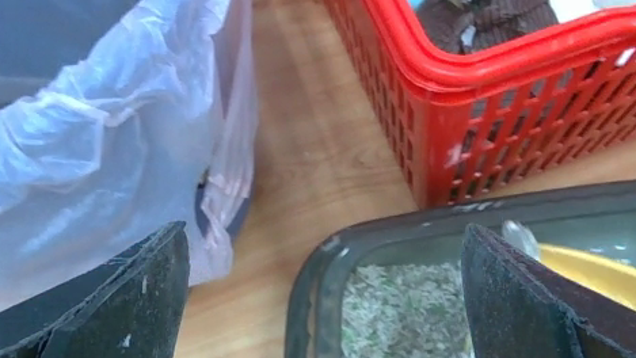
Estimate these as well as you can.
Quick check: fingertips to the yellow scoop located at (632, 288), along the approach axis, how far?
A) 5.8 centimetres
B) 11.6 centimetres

A

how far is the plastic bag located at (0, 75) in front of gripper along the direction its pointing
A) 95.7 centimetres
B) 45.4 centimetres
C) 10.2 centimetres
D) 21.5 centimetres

D

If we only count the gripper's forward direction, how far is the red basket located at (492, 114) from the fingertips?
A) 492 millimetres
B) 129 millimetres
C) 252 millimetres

B

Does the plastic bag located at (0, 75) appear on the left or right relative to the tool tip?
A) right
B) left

B

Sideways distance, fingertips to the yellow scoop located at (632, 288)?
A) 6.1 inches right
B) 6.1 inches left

A

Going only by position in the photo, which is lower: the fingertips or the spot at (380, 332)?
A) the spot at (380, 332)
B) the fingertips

A

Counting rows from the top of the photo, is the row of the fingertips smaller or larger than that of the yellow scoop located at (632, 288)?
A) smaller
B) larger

A

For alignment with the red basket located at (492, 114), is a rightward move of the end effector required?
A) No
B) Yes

B

